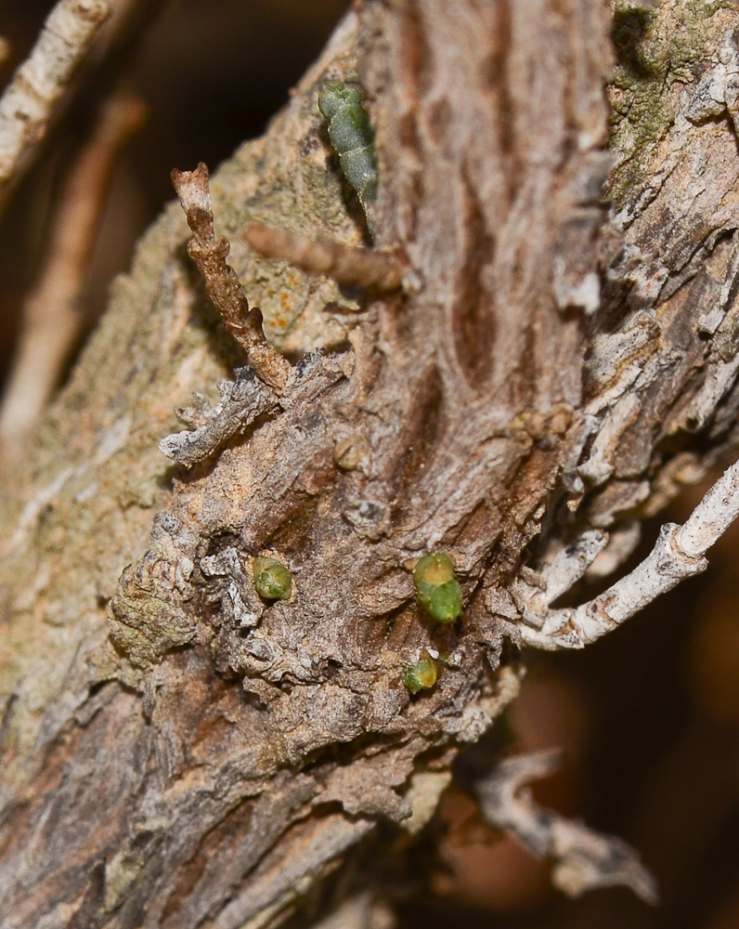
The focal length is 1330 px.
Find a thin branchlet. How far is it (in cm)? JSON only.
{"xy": [226, 281], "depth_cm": 8.2}
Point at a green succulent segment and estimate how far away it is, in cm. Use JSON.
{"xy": [351, 137], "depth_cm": 8.3}
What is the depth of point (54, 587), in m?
0.10
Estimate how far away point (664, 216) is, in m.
0.09
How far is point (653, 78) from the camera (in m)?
0.09
